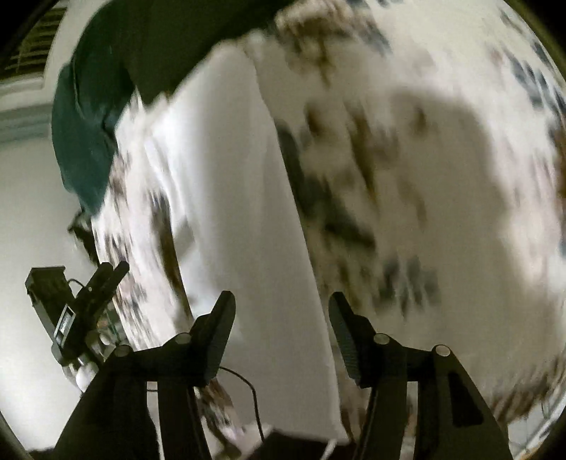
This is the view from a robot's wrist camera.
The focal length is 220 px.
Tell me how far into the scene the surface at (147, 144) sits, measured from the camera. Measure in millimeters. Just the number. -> 332
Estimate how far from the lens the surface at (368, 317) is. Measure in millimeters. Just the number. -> 185
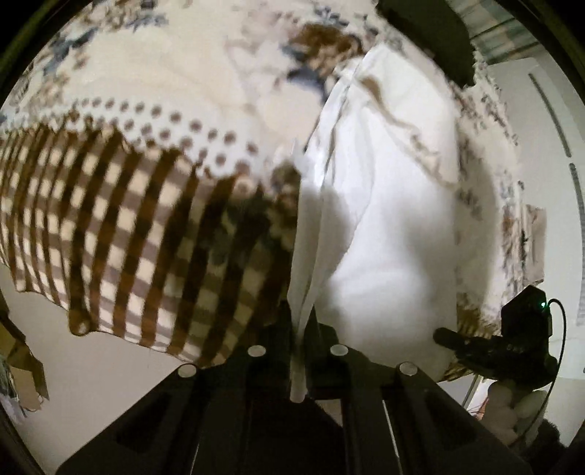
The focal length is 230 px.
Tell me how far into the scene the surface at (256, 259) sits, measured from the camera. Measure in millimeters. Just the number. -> 171
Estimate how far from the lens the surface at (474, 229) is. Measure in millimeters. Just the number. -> 293
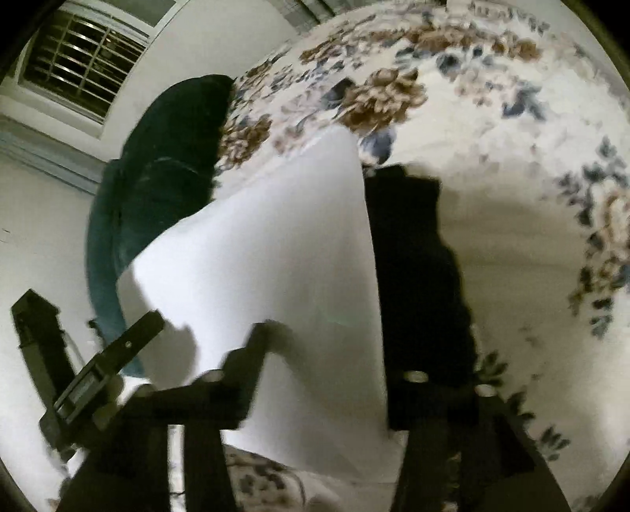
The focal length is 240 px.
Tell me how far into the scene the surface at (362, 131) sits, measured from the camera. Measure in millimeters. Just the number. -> 255
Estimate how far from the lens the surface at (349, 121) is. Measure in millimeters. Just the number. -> 267
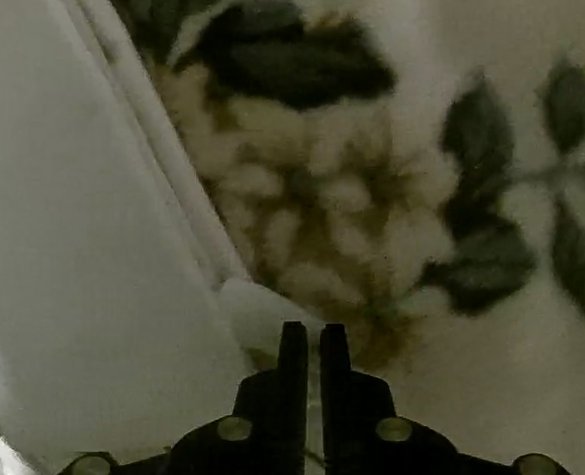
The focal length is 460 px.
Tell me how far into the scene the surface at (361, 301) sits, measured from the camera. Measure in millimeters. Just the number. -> 118
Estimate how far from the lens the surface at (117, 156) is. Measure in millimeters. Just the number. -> 134
